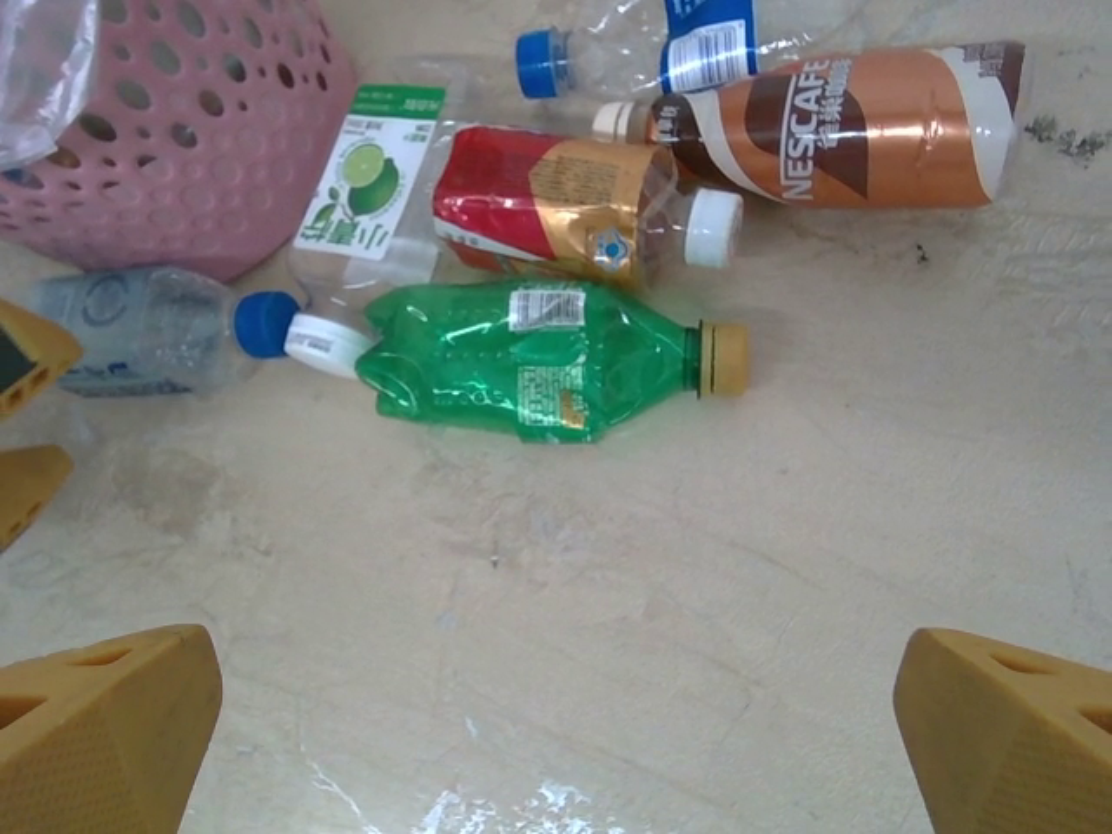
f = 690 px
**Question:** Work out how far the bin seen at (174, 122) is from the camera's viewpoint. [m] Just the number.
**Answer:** 0.287

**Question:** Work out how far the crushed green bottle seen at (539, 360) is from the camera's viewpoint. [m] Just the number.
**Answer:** 0.284

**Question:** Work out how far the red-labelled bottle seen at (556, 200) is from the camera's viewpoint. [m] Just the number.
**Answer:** 0.271

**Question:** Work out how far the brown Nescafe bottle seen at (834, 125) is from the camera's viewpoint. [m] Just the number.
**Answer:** 0.247

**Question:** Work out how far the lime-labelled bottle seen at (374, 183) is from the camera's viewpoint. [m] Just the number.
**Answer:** 0.322

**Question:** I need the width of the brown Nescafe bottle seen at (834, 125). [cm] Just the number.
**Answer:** 5.4

